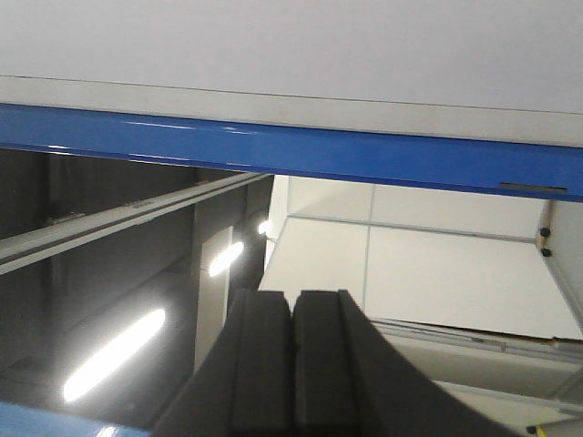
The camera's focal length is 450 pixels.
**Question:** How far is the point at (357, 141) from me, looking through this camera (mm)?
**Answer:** 509 mm.

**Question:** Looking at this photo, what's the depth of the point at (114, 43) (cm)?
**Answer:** 55 cm.

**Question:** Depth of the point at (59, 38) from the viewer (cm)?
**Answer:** 56 cm.

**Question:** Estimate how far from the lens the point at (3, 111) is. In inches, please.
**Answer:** 23 in.

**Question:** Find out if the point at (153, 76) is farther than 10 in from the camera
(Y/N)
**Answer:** Y.

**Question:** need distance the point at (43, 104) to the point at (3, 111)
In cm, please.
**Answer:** 6 cm.

